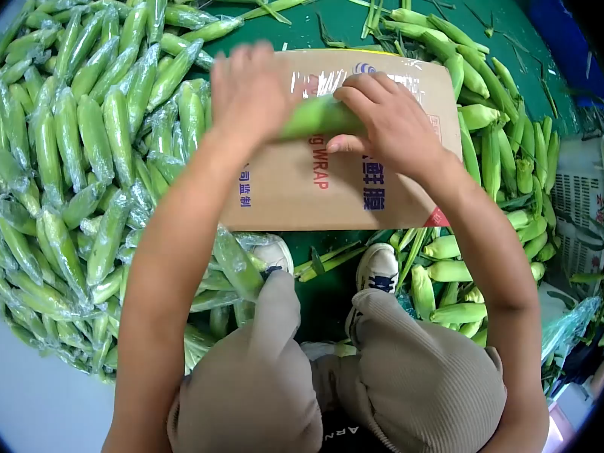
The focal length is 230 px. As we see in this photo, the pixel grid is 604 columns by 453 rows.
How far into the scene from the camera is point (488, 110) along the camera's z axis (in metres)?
0.365

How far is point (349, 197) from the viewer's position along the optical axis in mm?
346

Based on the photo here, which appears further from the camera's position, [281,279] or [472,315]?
[472,315]

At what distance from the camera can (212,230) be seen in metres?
0.245

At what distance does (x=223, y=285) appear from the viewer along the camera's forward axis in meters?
0.494

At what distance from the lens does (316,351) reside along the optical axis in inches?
21.63

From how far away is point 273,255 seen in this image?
1.712 ft

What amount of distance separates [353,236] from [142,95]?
23.92 inches

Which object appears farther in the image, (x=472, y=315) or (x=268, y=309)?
(x=472, y=315)

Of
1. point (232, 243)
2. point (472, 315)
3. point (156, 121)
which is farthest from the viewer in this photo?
point (472, 315)

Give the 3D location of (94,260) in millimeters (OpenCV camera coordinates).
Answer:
(-393, 66, 307)

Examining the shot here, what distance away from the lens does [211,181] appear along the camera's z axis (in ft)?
0.714

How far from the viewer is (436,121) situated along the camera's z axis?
316 millimetres

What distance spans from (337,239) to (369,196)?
0.243m

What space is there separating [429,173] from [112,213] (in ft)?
1.567

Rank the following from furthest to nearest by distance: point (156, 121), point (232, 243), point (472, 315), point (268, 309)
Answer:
point (472, 315)
point (156, 121)
point (232, 243)
point (268, 309)

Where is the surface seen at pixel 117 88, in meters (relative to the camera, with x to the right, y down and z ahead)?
(-0.371, -0.285, 0.295)

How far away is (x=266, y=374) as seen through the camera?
19.7 cm

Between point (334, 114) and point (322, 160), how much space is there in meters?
0.079

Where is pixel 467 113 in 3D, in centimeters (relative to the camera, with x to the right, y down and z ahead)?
(39.1, -26.0, 39.1)

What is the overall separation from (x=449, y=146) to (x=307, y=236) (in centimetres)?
37.7

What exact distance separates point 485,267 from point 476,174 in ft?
1.050
